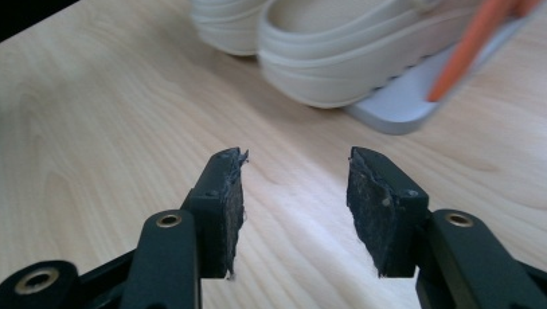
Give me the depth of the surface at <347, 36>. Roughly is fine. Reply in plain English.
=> It's 16 cm away.
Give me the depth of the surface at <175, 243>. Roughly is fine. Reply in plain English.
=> It's 6 cm away.
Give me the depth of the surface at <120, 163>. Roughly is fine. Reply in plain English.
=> It's 23 cm away.
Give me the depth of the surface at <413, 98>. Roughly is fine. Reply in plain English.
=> It's 19 cm away.
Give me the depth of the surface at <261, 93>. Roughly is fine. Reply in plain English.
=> It's 24 cm away.
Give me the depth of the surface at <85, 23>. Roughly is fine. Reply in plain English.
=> It's 40 cm away.
